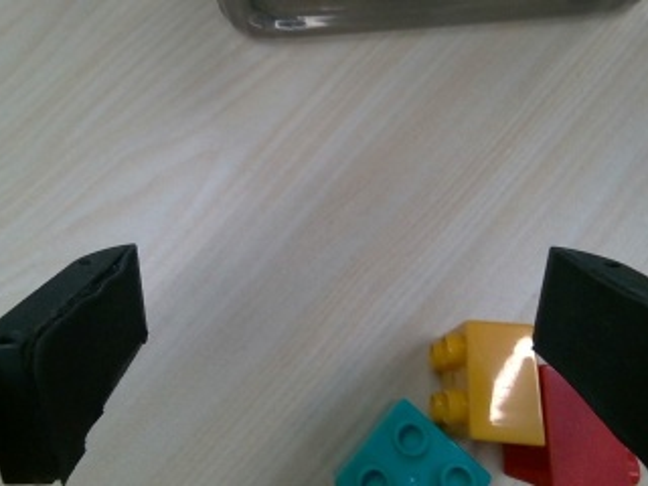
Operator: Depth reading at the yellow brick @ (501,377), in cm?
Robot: About 12.3 centimetres
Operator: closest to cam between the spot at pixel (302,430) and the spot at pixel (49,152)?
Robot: The spot at pixel (302,430)
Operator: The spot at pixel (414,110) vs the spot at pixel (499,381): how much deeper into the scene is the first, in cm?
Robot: About 6.9 centimetres
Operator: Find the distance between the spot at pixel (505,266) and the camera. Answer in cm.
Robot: About 16.6 centimetres
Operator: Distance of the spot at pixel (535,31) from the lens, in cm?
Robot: About 20.5 centimetres
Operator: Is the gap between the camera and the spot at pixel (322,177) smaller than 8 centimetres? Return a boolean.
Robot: False
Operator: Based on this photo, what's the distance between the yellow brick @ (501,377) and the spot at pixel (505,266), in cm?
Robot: About 5.5 centimetres
